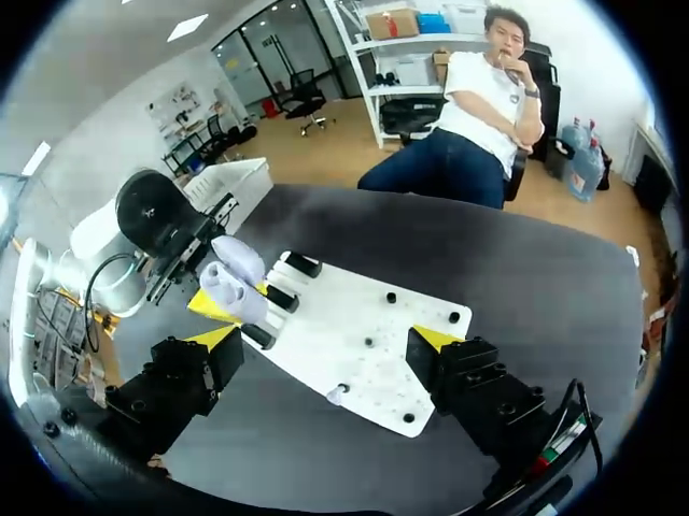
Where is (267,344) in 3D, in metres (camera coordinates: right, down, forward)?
(-0.079, 0.115, 0.255)

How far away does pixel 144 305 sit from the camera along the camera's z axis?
0.453 metres

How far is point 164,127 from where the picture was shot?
8.461ft

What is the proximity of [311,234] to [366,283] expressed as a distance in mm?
148

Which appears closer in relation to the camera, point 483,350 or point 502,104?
point 483,350

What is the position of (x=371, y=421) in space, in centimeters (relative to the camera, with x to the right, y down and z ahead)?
(4.3, 18.5, 19.2)

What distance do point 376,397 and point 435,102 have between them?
6.610ft

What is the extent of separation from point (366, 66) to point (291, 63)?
165.1cm

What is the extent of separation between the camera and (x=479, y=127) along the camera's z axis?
659mm

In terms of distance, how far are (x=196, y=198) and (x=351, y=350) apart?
0.699 meters

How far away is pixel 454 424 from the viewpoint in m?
0.158

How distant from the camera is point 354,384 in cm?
22.0

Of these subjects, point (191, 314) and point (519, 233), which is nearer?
point (519, 233)

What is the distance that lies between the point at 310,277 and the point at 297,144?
8.609ft

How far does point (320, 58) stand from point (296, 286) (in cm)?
391.6

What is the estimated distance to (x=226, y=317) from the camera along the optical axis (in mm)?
145

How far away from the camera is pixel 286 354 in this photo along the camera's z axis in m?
0.269

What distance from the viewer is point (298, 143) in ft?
8.408

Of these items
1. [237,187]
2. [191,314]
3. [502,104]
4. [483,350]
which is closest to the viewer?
[483,350]

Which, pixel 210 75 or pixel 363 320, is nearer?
pixel 363 320

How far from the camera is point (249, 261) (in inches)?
5.06

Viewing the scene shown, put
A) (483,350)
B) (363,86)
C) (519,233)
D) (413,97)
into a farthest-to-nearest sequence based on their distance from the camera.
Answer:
1. (413,97)
2. (363,86)
3. (519,233)
4. (483,350)

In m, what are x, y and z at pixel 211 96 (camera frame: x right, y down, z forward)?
(-2.228, -2.864, 3.064)
